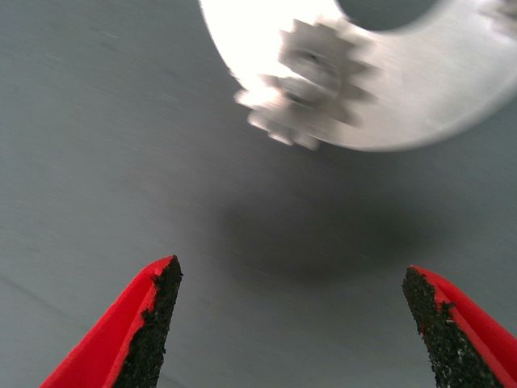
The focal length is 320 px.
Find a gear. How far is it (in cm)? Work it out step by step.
Position in the image: (311, 90)
Edges: (276, 139), (350, 33)
Apparent span = sqrt((350 - 276)**2 + (139 - 33)**2) = 129 px
Real span ~ 4.6 cm
Distance = focal length * real span / apparent span = 320 * 4.6 / 129 = 11.4 cm
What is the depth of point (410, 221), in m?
0.14
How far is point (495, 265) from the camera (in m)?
0.14
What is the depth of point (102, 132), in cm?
12.9
